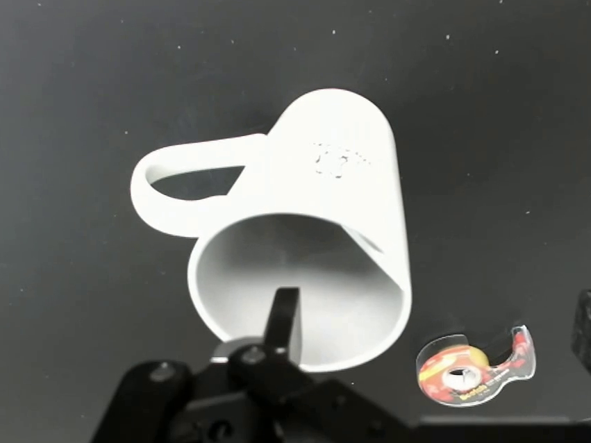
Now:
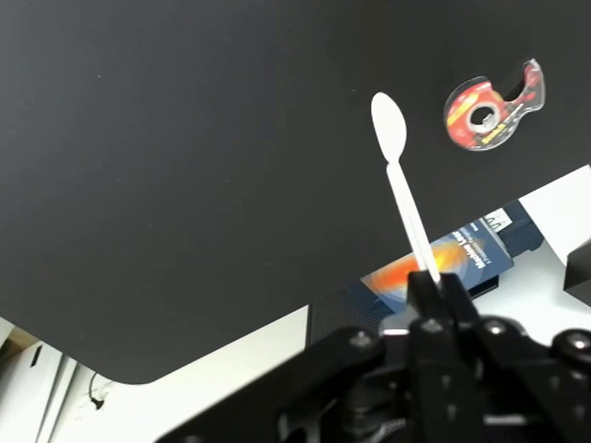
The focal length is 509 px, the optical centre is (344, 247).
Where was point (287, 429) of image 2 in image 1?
on the gripper
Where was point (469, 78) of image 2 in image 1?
[448, 334]
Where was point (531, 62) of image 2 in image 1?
[522, 328]
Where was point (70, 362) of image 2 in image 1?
hidden
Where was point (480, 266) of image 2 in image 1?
hidden
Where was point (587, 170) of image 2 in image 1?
out of view
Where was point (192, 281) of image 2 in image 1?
out of view
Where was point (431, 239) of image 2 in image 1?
out of view
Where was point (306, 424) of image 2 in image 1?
on the gripper
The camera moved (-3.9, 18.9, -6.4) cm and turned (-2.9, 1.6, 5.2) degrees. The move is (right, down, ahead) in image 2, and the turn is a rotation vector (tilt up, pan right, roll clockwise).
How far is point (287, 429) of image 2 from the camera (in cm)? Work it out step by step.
Match in image 1: it moves with the camera, so can't triangulate
Depth by eye ≈ 9.6 cm
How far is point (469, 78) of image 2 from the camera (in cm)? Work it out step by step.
Match in image 1: (448, 334)
Lens distortion: small
Without the rotation = (448, 334) rotated by (2.9, -1.6, -5.2) degrees = (439, 298)
Disparity in y = 298 − 78 = 220 px
Pixels from centre = 298 − 247 = 51 px
Depth = (focal length × move down − pixels from centre × move ahead) ÷ disparity = (509 × 18.9 − 51 × (-6.4)) ÷ 220 = (9620.1 − (-326.4)) ÷ 220 = 9946.5 ÷ 220 = 45.2 cm
